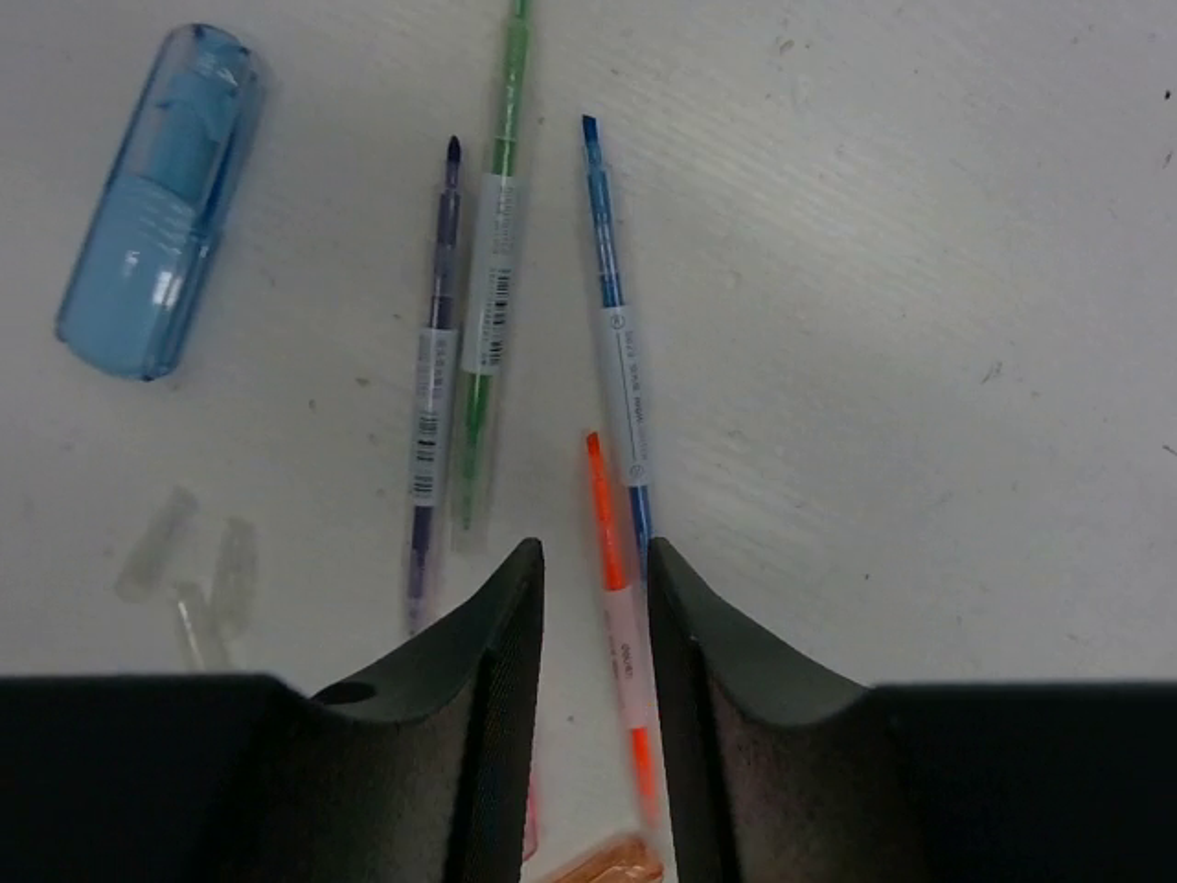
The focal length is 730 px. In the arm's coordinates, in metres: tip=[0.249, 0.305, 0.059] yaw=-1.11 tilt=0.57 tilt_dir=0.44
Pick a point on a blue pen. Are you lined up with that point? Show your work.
Blue pen: at (618, 330)
Going straight down, the gripper lands at: (595, 461)
Gap right in the picture ≈ 0.006 m
Gap up in the picture ≈ 0.036 m
Picture right, in the arm's axes = (cos(yaw), sin(yaw)) = (cos(-1.11), sin(-1.11)) = (0.445, -0.896)
Picture up, in the arm's axes = (-sin(yaw), cos(yaw)) = (0.896, 0.445)
Move = gap right * picture right + gap up * picture up = 0.006 * (0.445, -0.896) + 0.036 * (0.896, 0.445) = (0.035, 0.011) m
Goal = tip + move = (0.249, 0.305) + (0.035, 0.011) = (0.284, 0.316) m
Distance to move = sqrt(0.035^2 + 0.011^2) = 0.037 m
Lined up (within 0.02 m)? 0.037 >= 0.02, so no
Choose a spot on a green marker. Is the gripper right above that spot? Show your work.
Green marker: at (497, 229)
Going straight down, the gripper lands at: (595, 461)
Gap right in the picture ≈ -0.024 m
Gap up in the picture ≈ 0.061 m
Picture right, in the arm's axes = (cos(yaw), sin(yaw)) = (cos(-1.11), sin(-1.11)) = (0.445, -0.896)
Picture up, in the arm's axes = (-sin(yaw), cos(yaw)) = (0.896, 0.445)
Move = gap right * picture right + gap up * picture up = -0.024 * (0.445, -0.896) + 0.061 * (0.896, 0.445) = (0.044, 0.049) m
Goal = tip + move = (0.249, 0.305) + (0.044, 0.049) = (0.293, 0.354) m
Distance to move = sqrt(0.044^2 + 0.049^2) = 0.066 m
Lined up (within 0.02 m)? 0.066 >= 0.02, so no
